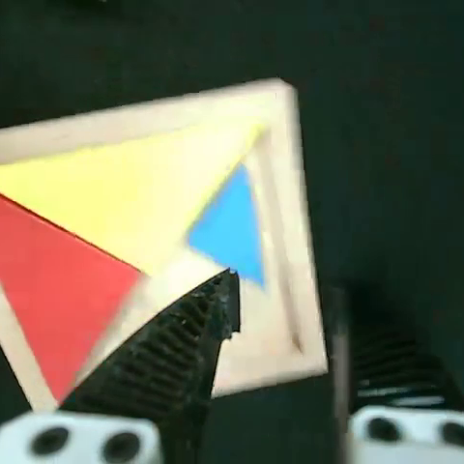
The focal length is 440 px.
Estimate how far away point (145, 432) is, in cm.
7.4
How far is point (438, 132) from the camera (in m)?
0.171
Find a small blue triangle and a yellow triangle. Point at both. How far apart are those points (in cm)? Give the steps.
Small blue triangle: pixel (225, 234), depth ≈ 16.9 cm
Yellow triangle: pixel (131, 195), depth ≈ 15.8 cm
Difference across the image ≈ 3.5 cm
Depth difference = 16.9 - 15.8 = 1.1 cm
Distance = √(difference across the image² + depth difference²) = √(3.5² + 1.1²) = 3.7 cm
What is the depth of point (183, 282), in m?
0.173
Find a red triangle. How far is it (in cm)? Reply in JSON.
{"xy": [65, 287], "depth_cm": 16.4}
